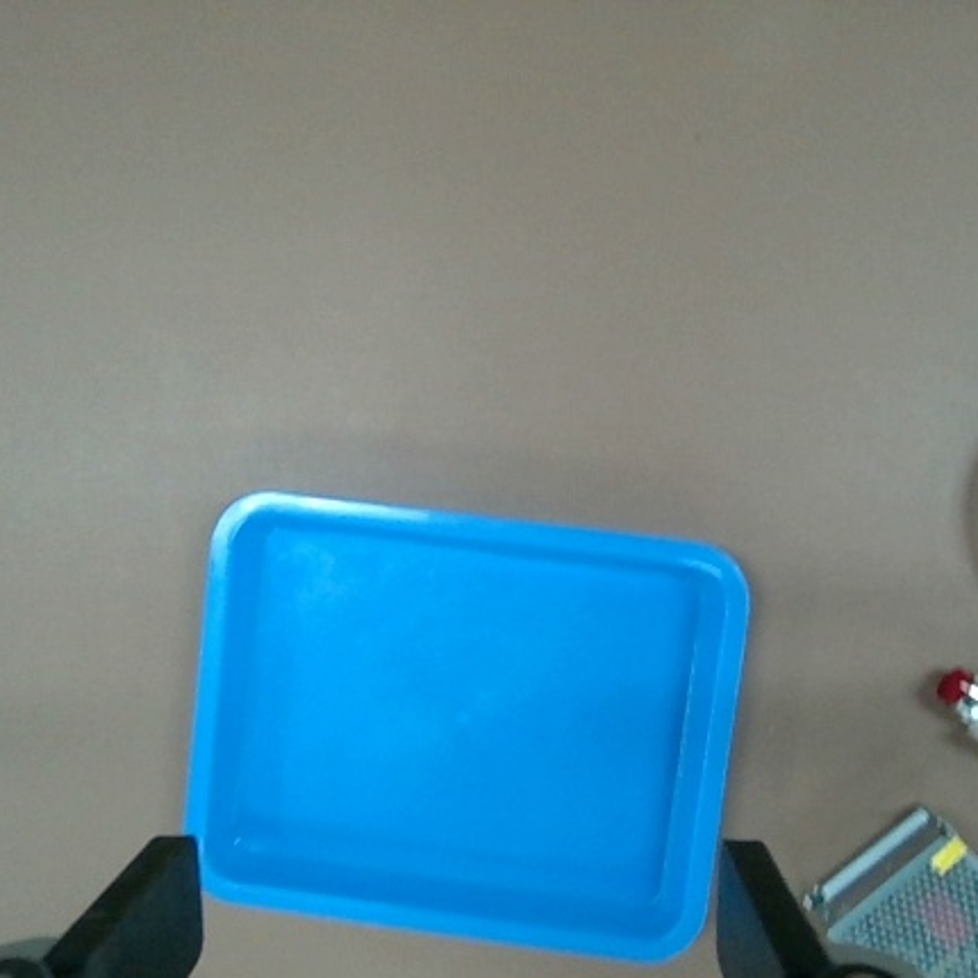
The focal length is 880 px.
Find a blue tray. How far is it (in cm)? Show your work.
Location: (465, 728)
Edge pixels: (198, 692), (726, 758)
Apparent span = √((726 - 198)² + (758 - 692)²) = 532 px
Physical span ≈ 33.1 cm
Depth = focal length · physical span / apparent span = 880 · 33.1 / 532 = 54.8 cm
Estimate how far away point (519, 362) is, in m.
0.559
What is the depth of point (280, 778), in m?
0.576
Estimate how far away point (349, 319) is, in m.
0.561
